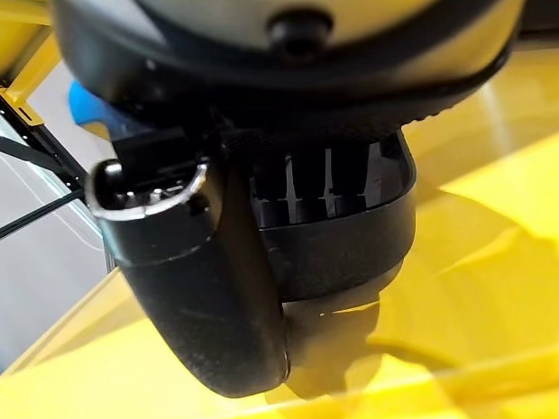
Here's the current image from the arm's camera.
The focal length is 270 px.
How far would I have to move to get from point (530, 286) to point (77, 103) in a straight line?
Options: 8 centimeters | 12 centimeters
12 centimeters
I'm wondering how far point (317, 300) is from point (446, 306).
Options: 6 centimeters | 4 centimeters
4 centimeters
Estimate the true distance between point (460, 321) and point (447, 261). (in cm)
3 centimeters.
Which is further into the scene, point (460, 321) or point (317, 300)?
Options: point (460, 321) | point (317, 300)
point (317, 300)
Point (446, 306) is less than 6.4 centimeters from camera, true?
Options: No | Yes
No
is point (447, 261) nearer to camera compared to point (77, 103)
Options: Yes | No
No
